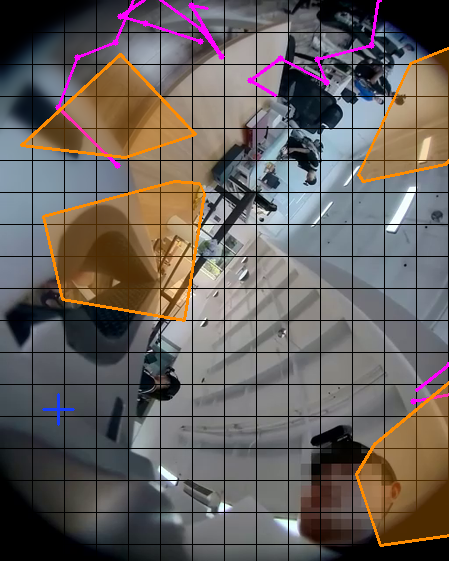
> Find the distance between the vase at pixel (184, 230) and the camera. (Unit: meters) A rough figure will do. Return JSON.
{"result_m": 0.7}
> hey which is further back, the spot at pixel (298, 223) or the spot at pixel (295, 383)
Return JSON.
{"result": "spot at pixel (298, 223)"}
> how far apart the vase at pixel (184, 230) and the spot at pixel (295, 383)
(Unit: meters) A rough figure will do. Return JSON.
{"result_m": 3.2}
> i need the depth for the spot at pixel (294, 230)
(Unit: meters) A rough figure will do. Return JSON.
{"result_m": 5.2}
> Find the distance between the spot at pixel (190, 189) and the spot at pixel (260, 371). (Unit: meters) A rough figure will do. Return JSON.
{"result_m": 4.1}
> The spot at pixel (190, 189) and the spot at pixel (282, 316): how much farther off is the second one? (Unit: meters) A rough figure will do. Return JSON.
{"result_m": 3.1}
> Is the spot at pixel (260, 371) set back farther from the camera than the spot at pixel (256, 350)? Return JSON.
{"result": false}
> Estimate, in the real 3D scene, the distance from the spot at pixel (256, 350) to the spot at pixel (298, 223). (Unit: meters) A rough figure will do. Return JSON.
{"result_m": 5.3}
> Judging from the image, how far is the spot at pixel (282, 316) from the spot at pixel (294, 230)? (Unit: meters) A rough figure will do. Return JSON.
{"result_m": 3.7}
